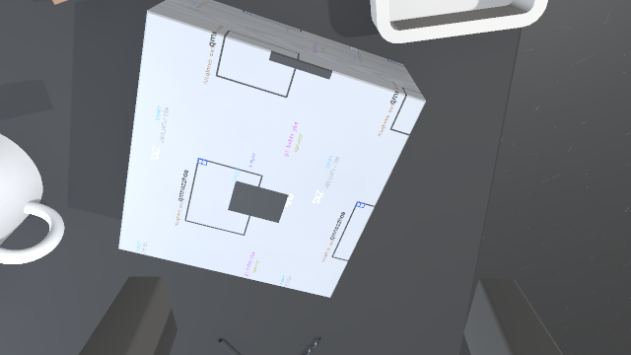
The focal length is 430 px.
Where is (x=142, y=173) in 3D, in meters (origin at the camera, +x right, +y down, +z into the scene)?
(-0.108, -0.003, 0.267)

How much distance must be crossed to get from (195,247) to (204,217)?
0.089ft

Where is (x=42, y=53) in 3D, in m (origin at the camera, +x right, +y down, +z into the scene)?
(-0.191, -0.087, 0.301)

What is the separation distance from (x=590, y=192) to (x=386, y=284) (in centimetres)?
122.1

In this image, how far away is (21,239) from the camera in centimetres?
38.7

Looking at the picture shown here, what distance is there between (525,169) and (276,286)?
3.670 ft

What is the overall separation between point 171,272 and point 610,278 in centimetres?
166.6

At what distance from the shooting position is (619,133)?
1241 millimetres

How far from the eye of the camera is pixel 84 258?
15.71 inches

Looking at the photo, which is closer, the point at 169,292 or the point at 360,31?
the point at 360,31

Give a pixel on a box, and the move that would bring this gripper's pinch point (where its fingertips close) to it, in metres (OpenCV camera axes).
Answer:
(258, 145), offset (-0.035, -0.050, 0.156)

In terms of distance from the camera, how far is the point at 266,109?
24.6cm

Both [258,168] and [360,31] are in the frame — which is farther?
[360,31]

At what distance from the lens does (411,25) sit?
0.892ft

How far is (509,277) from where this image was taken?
153.2 cm

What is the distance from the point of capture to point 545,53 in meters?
1.121

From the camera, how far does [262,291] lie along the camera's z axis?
0.422 m

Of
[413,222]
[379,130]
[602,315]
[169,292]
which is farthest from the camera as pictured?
[602,315]
